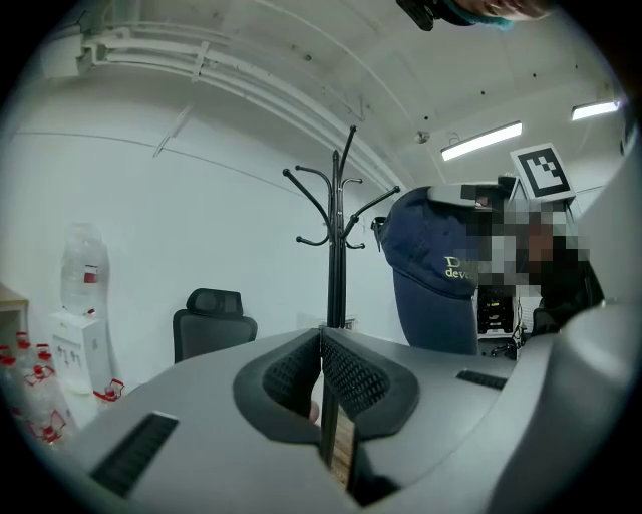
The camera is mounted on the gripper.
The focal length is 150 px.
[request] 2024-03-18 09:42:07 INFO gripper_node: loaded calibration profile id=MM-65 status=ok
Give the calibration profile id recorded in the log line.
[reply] MM-65
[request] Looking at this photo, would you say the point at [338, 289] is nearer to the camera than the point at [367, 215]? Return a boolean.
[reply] true
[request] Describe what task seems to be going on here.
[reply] It isn't clear, but the camera seems to be in a room with a coat rack and a dark blue cap hanging on or near it, perhaps for a task of handling the cap.
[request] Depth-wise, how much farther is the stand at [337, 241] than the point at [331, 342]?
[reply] about 36.4 cm
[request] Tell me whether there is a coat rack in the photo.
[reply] Yes, a dark coat rack with curved hooks stands near the middle.
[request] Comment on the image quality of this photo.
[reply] It is a wide fisheye view with dark corners, fairly bright lighting and a pixelated patch on the right.
